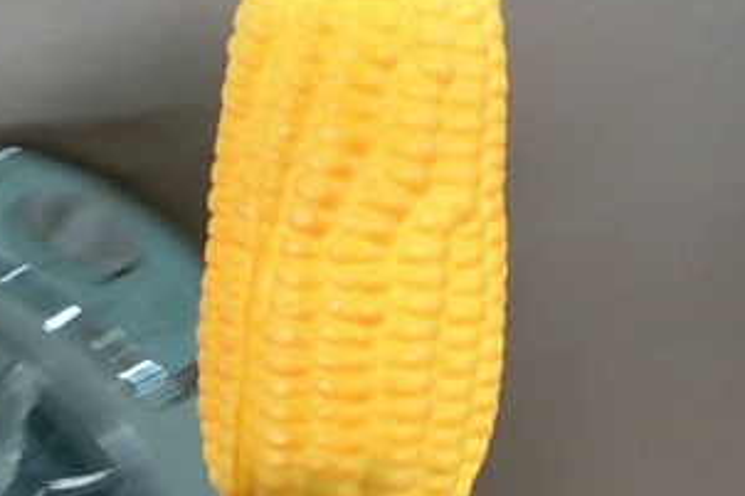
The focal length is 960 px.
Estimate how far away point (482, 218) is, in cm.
13.8
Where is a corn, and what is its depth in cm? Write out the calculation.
Location: (356, 250)
Opposite edges: (208, 249), (504, 249)
Apparent size = 504 - 208 = 296 px
Physical size ≈ 4.3 cm
Depth = focal length × physical size / apparent size = 960 × 4.3 / 296 = 13.9 cm
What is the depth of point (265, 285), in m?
0.134
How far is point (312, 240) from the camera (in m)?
0.131
